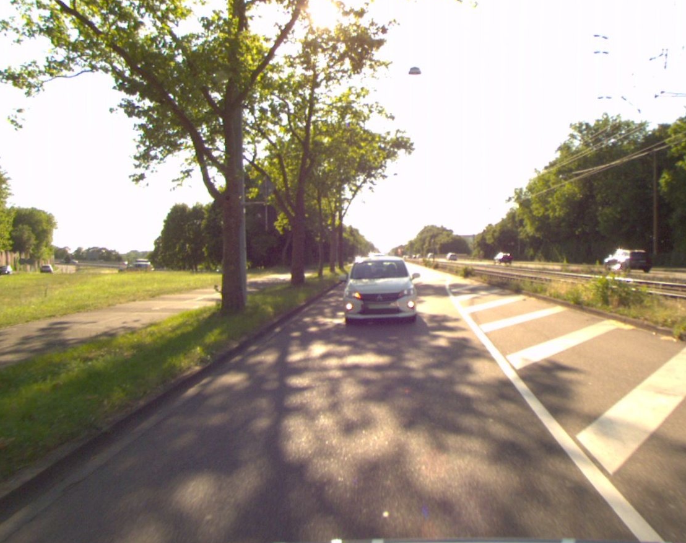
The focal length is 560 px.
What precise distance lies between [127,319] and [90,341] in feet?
13.0

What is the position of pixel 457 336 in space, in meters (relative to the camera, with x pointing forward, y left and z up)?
(11.16, -2.33, -1.29)

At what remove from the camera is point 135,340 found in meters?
12.2

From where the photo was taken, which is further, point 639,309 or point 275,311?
point 275,311

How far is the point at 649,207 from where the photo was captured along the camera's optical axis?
5658cm

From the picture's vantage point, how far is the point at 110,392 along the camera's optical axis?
21.4 feet

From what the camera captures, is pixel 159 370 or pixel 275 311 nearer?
pixel 159 370

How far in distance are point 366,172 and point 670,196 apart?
90.6 feet

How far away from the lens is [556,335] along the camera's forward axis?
423 inches

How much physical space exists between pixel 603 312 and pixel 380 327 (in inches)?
201

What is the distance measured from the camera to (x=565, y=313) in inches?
548

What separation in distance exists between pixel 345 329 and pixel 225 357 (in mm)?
4128

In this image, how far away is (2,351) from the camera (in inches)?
466

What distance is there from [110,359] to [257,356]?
2.57m

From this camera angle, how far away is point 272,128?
2069cm

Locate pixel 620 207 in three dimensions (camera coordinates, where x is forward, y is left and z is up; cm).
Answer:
(5862, -3006, 682)

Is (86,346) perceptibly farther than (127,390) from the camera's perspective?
Yes

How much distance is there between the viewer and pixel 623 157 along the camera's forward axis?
59699 millimetres

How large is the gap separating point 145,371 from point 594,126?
7100 centimetres

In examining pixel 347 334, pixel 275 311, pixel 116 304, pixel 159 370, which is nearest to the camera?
pixel 159 370

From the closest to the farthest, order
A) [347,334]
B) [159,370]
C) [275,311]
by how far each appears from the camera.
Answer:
[159,370], [347,334], [275,311]

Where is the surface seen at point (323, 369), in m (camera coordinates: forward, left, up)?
(8.36, 0.24, -1.43)

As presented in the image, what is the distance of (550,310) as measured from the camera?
48.6 feet
